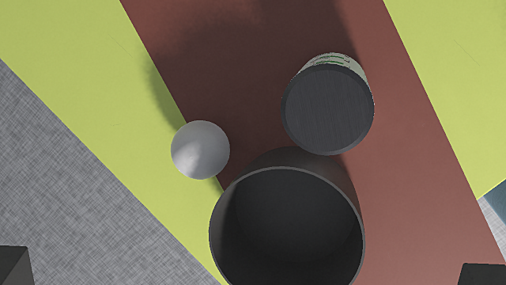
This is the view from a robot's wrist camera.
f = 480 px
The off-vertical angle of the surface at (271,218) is 90 deg.
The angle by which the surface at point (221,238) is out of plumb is 2 deg.
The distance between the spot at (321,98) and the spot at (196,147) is 14.4 cm.
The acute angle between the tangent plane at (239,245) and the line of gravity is 4 deg.
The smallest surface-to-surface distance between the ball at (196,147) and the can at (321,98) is 7.3 cm.
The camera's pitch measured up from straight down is 18 deg.
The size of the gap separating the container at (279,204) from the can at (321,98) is 2.5 cm.
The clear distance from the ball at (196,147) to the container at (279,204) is 1.5 cm.
